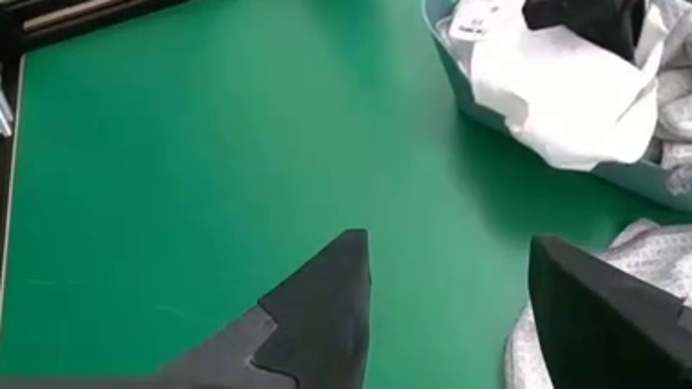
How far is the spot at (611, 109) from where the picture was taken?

36.1 centimetres

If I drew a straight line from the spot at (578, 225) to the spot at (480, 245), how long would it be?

7.8 centimetres

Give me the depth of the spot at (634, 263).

40.3 centimetres

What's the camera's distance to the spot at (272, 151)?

54.5 centimetres

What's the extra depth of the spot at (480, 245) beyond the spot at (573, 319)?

37.4 centimetres

